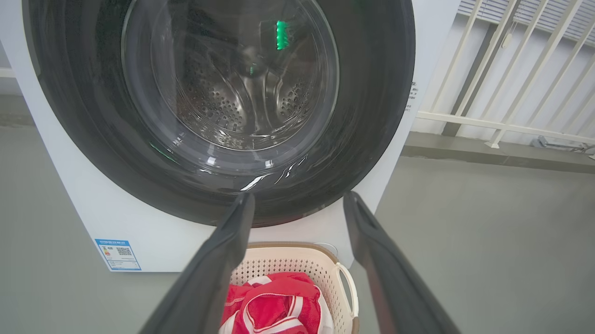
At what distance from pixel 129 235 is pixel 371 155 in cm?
46.8

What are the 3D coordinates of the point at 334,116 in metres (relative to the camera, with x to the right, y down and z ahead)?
(0.053, -0.065, 0.325)

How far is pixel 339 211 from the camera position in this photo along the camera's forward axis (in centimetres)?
44.9

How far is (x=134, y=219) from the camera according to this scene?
403mm

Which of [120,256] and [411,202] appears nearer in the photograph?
[120,256]

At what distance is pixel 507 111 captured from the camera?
1.23m

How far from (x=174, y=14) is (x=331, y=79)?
218 millimetres

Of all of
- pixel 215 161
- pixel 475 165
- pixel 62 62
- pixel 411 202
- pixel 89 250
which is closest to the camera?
pixel 62 62

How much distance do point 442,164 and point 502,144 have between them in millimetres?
520

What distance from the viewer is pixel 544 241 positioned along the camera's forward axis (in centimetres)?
75.1

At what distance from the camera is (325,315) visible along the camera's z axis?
0.39 meters

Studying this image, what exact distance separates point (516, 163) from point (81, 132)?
1798 mm

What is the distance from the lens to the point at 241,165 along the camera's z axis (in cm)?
38.8

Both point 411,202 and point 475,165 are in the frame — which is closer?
point 411,202

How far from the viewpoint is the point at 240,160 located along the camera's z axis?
15.36 inches

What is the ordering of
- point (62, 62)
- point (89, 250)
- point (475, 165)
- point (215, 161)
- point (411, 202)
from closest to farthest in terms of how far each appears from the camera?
point (62, 62) < point (215, 161) < point (89, 250) < point (411, 202) < point (475, 165)

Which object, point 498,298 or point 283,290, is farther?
point 498,298

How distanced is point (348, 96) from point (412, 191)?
30.44 inches

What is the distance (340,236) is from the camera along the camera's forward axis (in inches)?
19.23

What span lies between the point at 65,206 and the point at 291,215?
0.69 meters

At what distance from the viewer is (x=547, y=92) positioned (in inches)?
44.88

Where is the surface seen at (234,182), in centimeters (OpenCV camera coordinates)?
(-10.6, 3.6, 37.6)

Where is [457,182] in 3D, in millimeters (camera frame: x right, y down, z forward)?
(742, 98, 1036)
